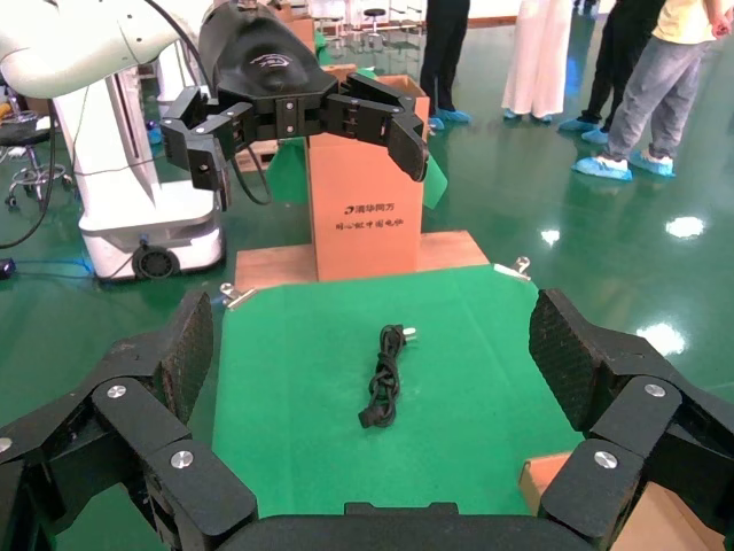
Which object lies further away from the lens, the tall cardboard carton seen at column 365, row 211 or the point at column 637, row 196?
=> the point at column 637, row 196
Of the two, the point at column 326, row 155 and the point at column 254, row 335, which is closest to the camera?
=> the point at column 254, row 335
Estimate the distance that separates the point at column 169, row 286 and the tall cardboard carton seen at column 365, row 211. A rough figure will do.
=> about 0.9 meters
